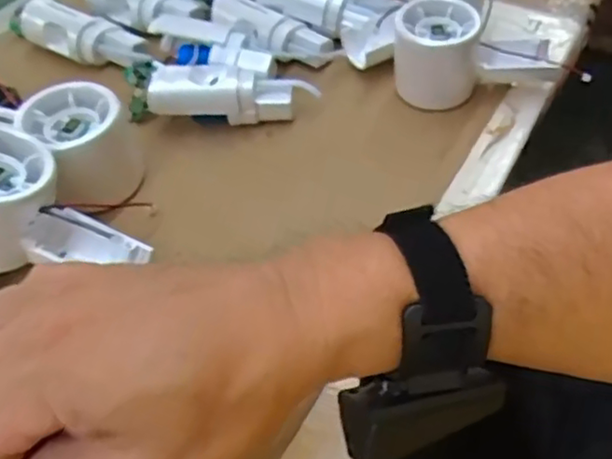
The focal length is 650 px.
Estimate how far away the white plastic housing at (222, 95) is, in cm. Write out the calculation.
Opposite edges: (151, 74), (319, 97)
True span ≈ 11.4 cm
Apparent span = √((319 − 151)² + (97 − 74)²) = 170 px
Distance from the camera = focal length × true span / apparent span = 650 × 11.4 / 170 = 43.6 cm
